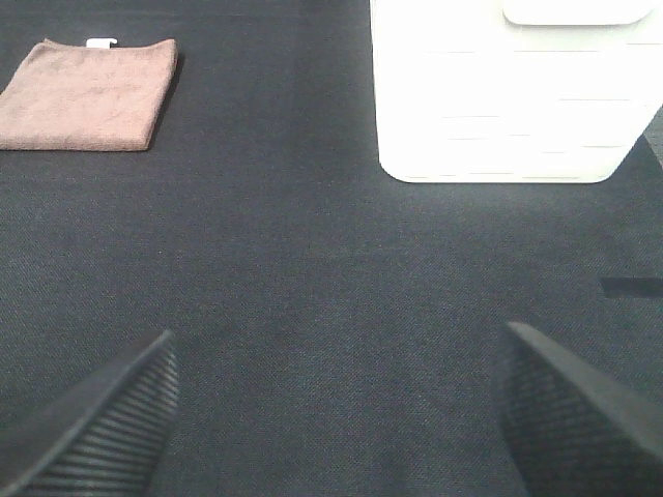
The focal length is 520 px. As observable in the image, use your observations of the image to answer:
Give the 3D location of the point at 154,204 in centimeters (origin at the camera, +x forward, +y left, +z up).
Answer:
(46.7, 15.9, 2.4)

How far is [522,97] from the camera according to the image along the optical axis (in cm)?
38.9

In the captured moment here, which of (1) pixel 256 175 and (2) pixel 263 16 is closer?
(1) pixel 256 175

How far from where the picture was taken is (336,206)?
0.47 m

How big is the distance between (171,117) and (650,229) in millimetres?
464

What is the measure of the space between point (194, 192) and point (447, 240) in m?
0.23

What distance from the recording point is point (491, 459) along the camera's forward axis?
33.1 centimetres

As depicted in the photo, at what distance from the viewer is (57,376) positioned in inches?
14.37

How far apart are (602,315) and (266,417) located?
0.853 feet

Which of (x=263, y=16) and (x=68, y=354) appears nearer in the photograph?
(x=68, y=354)

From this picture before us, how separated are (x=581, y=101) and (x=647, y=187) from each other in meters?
0.15

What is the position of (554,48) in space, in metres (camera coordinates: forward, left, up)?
(0.351, -0.150, 0.123)

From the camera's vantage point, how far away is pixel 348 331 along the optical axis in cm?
38.7

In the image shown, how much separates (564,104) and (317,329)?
0.25m

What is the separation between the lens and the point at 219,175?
490mm

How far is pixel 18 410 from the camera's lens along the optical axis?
350 millimetres

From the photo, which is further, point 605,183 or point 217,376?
point 605,183

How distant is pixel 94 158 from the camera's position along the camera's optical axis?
502 mm

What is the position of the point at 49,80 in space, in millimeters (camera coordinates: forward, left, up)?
(567, 306, 163)

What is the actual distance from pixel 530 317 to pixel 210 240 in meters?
0.26

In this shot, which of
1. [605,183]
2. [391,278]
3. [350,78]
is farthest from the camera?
[350,78]

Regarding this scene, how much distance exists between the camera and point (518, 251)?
1.424ft

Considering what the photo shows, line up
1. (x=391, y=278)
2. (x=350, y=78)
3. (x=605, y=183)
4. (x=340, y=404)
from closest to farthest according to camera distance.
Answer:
(x=340, y=404)
(x=391, y=278)
(x=605, y=183)
(x=350, y=78)
